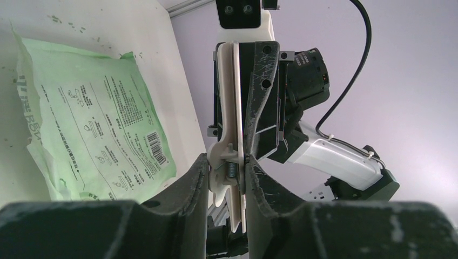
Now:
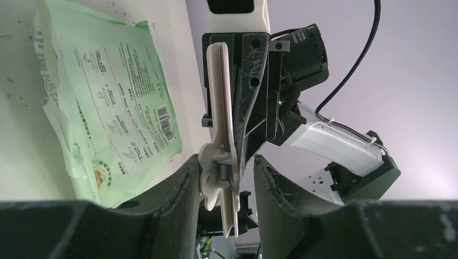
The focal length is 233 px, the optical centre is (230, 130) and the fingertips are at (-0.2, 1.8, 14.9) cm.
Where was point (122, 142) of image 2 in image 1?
[112, 171]
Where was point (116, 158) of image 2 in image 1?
[106, 188]
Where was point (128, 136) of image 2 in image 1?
[118, 165]
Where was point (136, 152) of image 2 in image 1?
[127, 180]
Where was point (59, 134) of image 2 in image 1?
[44, 171]
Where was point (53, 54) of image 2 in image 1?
[36, 95]
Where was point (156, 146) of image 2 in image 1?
[147, 172]
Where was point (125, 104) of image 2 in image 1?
[113, 134]
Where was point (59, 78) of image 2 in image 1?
[42, 117]
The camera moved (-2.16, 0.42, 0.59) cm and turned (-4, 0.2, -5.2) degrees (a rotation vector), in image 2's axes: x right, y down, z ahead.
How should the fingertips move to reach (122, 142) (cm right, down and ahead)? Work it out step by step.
Same point in image 1: (112, 171)
Lens distortion: small
Without the rotation = (112, 171) rotated by (4, -0.2, 5.2) degrees = (109, 144)
Parallax in x = 109 − 122 = -13 px
Pixels from centre = 109 − 230 = -121 px
Depth = (focal length × move right − pixels from centre × move ahead) ÷ parallax = (233 × (-2.16) − (-121) × 0.59) ÷ (-13) = (-503.28 − (-71.39)) ÷ (-13) = -431.89 ÷ (-13) = 33.2 cm
Right of the camera = (x − centre x) × depth ÷ focal length = (122 − 230) × 33.2 ÷ 233 = -15.4 cm
Down from the camera = (y − centre y) × depth ÷ focal length = (142 − 130) × 33.2 ÷ 233 = 1.7 cm
From the fingertips = (right, down, depth) − fingertips = (-15.4, 1.7, 33.2) − (-0.2, 1.8, 14.9) = (-15.2, -0.1, 18.3) cm
Between the fingers? no
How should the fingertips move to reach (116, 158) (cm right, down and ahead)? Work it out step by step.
Same point in image 1: (106, 188)
Lens distortion: small, but there's too little parallax to triangulate reliably
Depth by eye ≈ 31.6 cm
Right of the camera = (x − centre x) × depth ÷ focal length = (116 − 230) × 31.6 ÷ 233 = -15.5 cm
Down from the camera = (y − centre y) × depth ÷ focal length = (158 − 130) × 31.6 ÷ 233 = 3.8 cm
From the fingertips = (right, down, depth) − fingertips = (-15.5, 3.8, 31.6) − (-0.2, 1.8, 14.9) = (-15.3, 2.0, 16.7) cm
Between the fingers? no
